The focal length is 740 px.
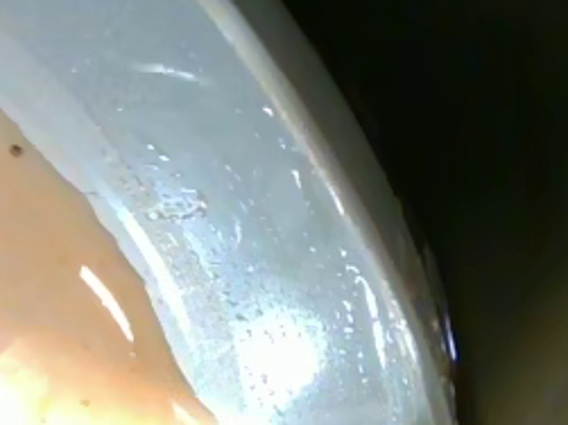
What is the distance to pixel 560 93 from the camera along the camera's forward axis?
65 mm

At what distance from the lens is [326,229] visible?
8.3cm

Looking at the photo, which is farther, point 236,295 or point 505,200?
point 236,295

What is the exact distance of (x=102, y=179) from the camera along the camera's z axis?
0.321 ft

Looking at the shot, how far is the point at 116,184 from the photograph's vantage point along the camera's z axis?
3.83 inches

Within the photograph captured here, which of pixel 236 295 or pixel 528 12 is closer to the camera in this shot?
pixel 528 12

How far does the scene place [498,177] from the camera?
0.237 feet

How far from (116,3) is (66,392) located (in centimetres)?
7.0

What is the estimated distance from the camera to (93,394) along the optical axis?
0.125 metres

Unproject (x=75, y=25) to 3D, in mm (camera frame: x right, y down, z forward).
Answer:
(-22, -20, 87)

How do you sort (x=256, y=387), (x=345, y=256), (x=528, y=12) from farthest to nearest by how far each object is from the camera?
(x=256, y=387) → (x=345, y=256) → (x=528, y=12)

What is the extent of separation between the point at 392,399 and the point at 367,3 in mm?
53

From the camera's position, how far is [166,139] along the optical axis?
0.087m

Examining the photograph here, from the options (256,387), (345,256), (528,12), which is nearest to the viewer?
(528,12)

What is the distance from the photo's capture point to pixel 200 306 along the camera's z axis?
0.103 metres

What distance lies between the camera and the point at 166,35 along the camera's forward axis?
80 mm

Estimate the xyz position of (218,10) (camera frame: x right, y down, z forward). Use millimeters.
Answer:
(-6, -20, 76)

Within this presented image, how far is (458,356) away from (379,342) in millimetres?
10

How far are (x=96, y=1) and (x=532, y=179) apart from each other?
0.163 feet

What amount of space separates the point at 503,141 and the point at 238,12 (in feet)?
0.095

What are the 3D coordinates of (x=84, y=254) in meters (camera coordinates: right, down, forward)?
(-0.026, 0.006, 0.107)

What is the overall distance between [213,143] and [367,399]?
41mm

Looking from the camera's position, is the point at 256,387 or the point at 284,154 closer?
the point at 284,154
